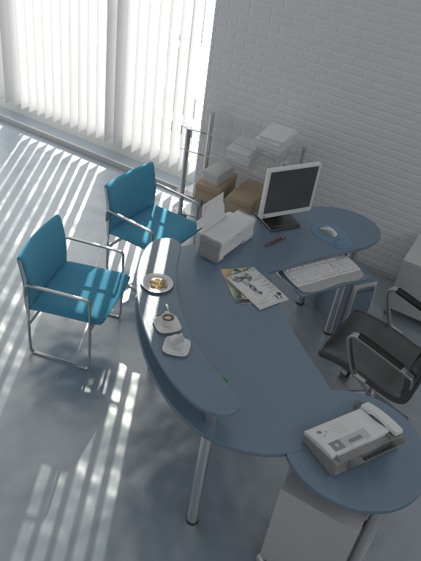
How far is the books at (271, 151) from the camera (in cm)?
472.4
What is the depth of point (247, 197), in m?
4.982
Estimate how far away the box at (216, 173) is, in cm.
508.1
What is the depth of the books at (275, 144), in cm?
470.1
